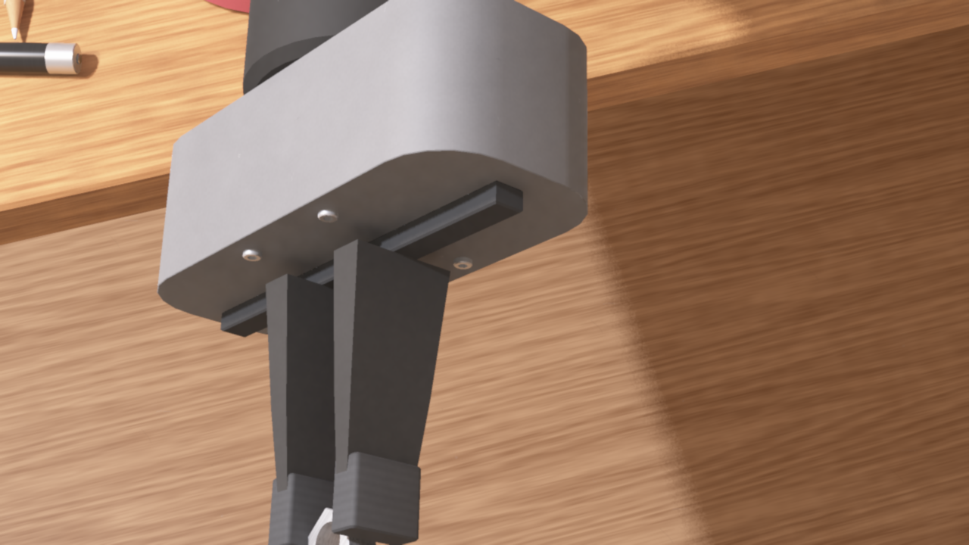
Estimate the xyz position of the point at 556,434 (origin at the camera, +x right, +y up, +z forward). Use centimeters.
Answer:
(7.2, -16.3, 156.5)

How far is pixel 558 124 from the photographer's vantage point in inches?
14.69

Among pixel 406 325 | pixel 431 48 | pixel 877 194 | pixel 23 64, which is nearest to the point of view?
pixel 431 48

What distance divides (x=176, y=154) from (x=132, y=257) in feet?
4.171

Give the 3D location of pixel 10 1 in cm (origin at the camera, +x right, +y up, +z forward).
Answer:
(-22.4, 12.8, 74.0)

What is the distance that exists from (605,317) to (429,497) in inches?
10.53

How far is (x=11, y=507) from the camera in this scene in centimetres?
154.3

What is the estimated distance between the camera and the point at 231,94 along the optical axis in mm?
721

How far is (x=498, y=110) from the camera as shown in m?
0.361

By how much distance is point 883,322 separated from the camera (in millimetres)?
1618

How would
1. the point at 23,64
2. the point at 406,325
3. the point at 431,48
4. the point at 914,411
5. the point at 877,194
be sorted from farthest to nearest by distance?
the point at 877,194 → the point at 914,411 → the point at 23,64 → the point at 406,325 → the point at 431,48

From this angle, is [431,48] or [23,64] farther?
[23,64]

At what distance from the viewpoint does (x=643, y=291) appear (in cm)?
164.3

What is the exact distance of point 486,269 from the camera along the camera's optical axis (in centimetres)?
166.3

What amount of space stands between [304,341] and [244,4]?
36.7 centimetres

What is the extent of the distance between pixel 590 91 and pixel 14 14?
0.274 meters

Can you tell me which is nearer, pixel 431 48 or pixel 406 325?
pixel 431 48

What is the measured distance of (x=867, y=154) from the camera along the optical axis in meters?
1.722

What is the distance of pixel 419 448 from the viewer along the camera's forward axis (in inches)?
15.17

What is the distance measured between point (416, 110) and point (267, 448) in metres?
1.243

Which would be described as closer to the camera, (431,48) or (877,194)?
(431,48)

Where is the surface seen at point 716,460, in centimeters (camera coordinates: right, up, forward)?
(22.9, -18.6, 154.6)
